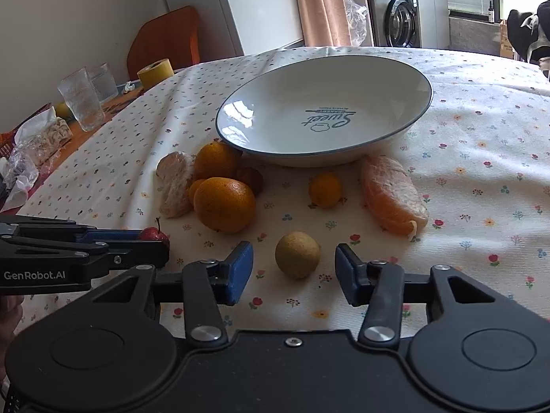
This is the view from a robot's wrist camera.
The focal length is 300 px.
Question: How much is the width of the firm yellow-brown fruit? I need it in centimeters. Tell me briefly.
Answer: Around 2.7 cm across.

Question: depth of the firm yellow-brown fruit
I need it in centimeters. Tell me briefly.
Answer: I'd estimate 16.3 cm.

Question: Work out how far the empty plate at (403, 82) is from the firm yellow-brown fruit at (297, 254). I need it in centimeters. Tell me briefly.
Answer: It comes to 21.7 cm.

